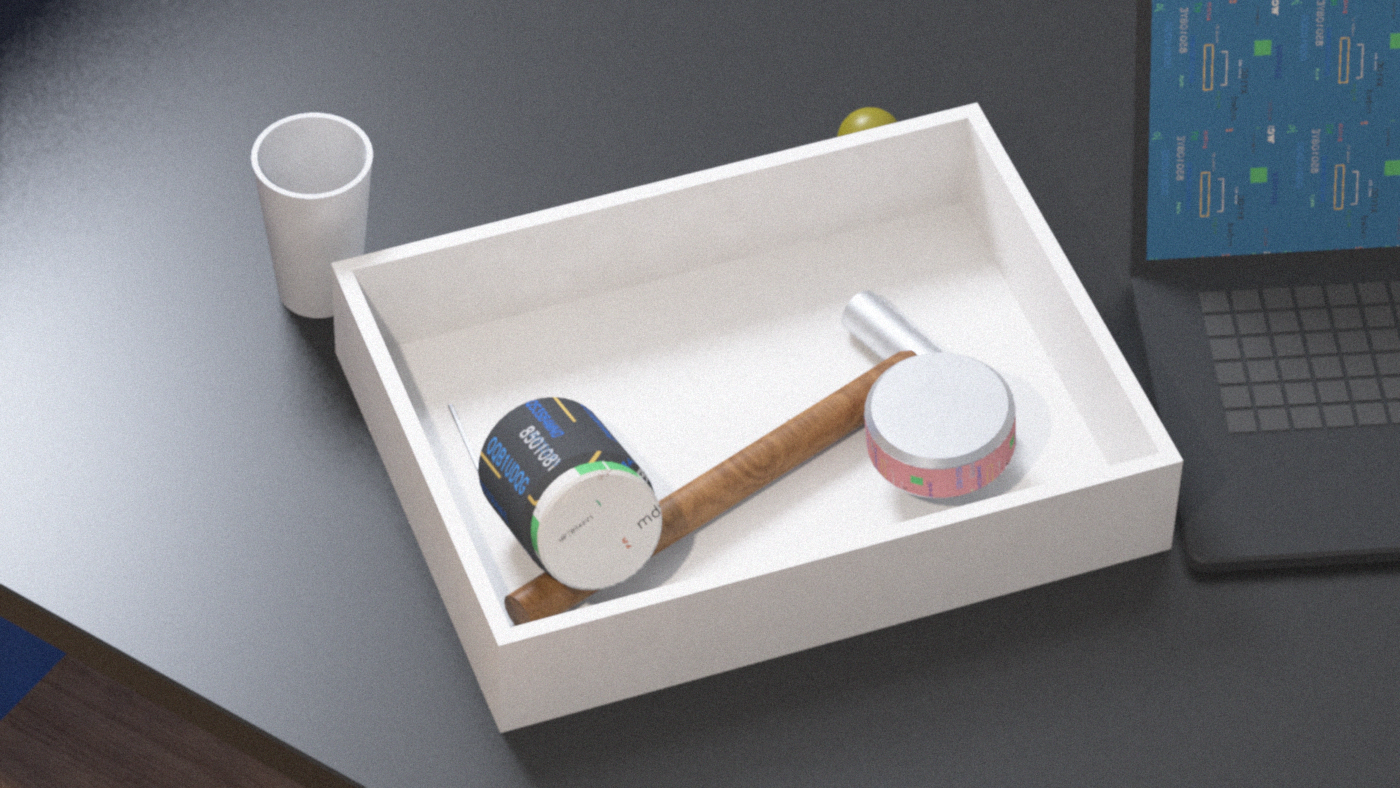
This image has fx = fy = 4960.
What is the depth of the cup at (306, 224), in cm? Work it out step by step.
Physical size: about 12.2 cm
Edges: (299, 314), (315, 113)
Size in the image = sqrt((315 - 299)^2 + (314 - 113)^2) = 202 px
Distance = focal length * physical size / size in the image = 4960 * 12.2 / 202 = 299.6 cm
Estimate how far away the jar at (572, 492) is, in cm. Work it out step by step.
Physical size: about 7.6 cm
Edges: (517, 539), (624, 448)
Size in the image = sqrt((624 - 517)^2 + (539 - 448)^2) = 140 px
Distance = focal length * physical size / size in the image = 4960 * 7.6 / 140 = 269.3 cm
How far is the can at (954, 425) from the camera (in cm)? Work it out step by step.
Physical size: about 8.4 cm
Edges: (865, 425), (1015, 425)
Size in the image = 1015 - 865 = 150 px
Distance = focal length * physical size / size in the image = 4960 * 8.4 / 150 = 277.8 cm
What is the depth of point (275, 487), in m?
2.826
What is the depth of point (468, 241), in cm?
285.6
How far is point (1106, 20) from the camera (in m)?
3.099
